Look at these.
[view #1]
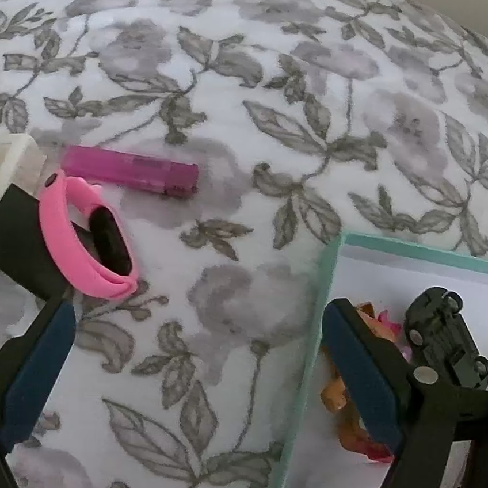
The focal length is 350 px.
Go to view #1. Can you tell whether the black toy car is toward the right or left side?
Right.
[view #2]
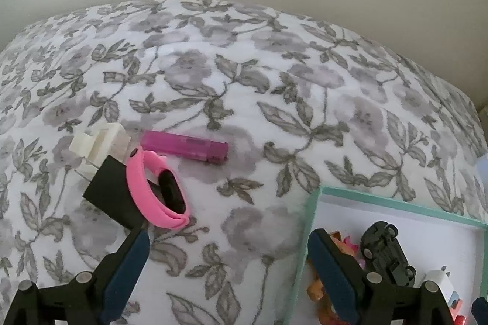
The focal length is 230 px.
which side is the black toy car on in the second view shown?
Right.
